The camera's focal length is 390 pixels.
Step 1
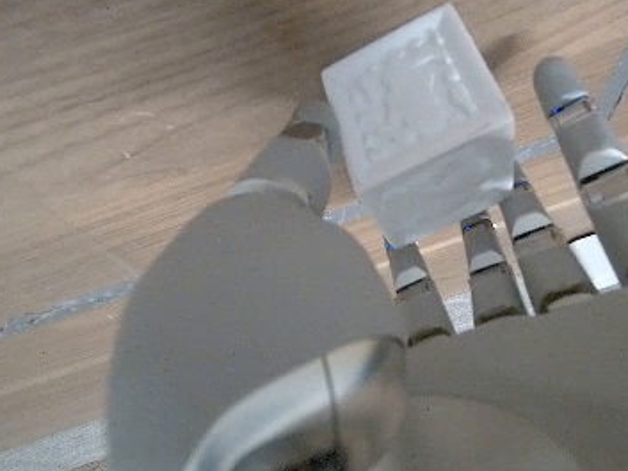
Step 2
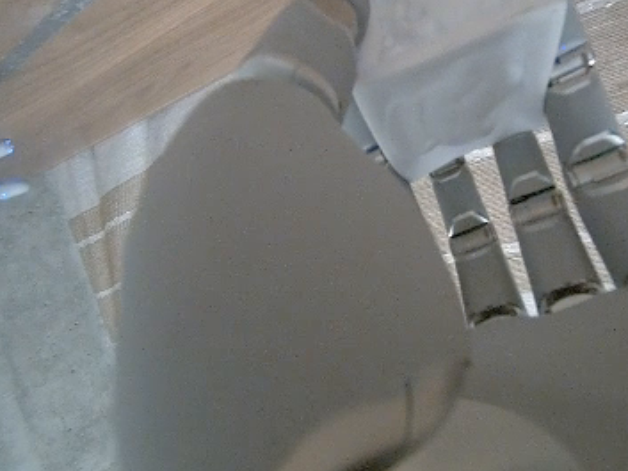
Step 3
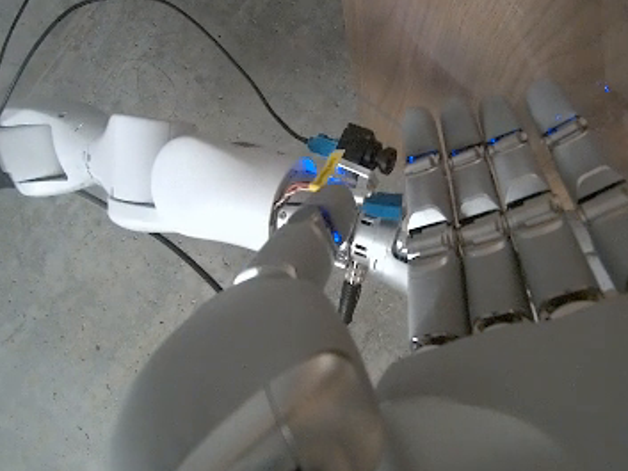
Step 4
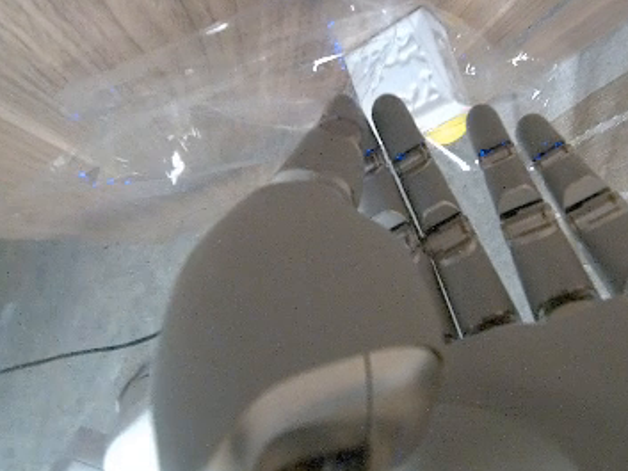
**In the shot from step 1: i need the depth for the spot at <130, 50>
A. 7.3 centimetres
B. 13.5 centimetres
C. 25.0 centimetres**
B

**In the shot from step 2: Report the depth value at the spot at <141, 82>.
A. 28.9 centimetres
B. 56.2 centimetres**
B

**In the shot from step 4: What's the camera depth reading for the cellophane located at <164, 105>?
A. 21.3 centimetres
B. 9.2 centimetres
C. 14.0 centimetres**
A

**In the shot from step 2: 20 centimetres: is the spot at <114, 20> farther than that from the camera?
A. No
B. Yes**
B

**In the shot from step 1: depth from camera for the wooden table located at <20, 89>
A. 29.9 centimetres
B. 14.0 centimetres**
B

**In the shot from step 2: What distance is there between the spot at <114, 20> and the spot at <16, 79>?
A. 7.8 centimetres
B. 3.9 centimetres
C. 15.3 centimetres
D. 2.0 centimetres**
C

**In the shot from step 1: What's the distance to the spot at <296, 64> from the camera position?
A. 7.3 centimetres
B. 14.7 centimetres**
B

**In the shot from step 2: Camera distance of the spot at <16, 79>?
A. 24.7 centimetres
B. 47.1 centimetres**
B

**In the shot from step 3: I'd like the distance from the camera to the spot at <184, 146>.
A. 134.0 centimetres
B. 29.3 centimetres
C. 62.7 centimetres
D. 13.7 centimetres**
B

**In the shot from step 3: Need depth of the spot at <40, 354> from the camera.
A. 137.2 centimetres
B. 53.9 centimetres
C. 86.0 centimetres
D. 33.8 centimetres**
C

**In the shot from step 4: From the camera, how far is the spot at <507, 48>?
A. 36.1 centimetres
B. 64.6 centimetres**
A

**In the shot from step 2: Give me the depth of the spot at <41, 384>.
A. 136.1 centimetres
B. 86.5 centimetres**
B

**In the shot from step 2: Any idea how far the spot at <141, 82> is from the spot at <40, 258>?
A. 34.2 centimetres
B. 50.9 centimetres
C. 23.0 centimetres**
B

